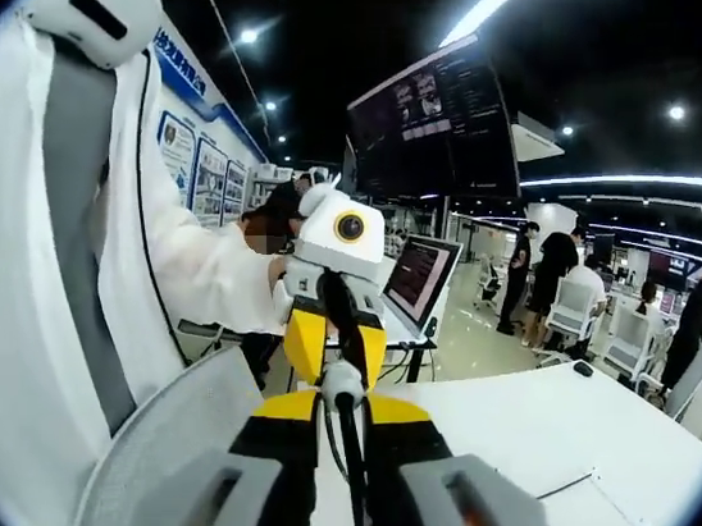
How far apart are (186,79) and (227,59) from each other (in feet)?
2.351

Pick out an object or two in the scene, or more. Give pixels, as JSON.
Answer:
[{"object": "dark grey cable", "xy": [355, 479]}]

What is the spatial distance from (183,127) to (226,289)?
228.6 cm

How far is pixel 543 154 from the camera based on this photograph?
2.576 meters

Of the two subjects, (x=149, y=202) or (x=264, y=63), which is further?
(x=264, y=63)

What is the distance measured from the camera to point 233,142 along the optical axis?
2.978 m

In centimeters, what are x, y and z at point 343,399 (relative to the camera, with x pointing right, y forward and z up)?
(-0.3, 10.9, -6.1)

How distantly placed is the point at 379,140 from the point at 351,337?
2.388 feet

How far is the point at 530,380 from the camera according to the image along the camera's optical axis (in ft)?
2.212

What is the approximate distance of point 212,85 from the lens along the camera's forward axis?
6.673 feet

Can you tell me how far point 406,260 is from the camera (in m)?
0.832

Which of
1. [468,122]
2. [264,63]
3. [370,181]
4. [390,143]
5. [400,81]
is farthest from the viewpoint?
[264,63]

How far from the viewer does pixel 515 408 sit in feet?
1.754

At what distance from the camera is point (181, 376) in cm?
22.7

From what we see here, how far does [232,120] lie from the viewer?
8.758 ft

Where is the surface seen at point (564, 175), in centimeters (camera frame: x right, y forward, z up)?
(335.8, 309.7, 140.9)

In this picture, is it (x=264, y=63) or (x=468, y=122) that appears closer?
(x=468, y=122)

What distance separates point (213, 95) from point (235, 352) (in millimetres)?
2893
